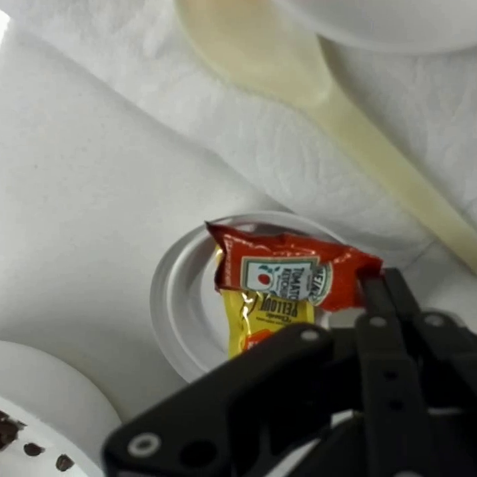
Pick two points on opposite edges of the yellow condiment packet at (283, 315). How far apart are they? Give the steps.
Actual size ≈ 3.1 cm
Opposite edges: (227, 323), (315, 312)
Size in the image = √((315 - 227)² + (323 - 312)²) = 89 px
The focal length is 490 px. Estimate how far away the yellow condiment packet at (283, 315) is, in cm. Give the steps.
Depth = focal length × actual size / size in the image = 490 × 3.1 / 89 = 17.1 cm
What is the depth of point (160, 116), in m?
0.16
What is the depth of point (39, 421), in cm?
17.5
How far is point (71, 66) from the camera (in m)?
0.17
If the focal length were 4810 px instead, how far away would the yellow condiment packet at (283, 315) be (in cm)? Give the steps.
Depth = focal length × actual size / size in the image = 4810 × 3.1 / 89 = 167.5 cm
